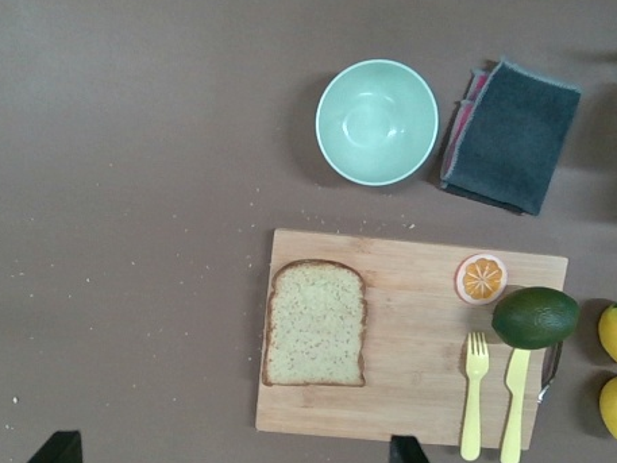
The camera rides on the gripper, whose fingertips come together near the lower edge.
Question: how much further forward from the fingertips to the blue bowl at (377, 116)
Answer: 39.7 centimeters forward.

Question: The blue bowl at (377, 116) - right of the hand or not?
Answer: Yes

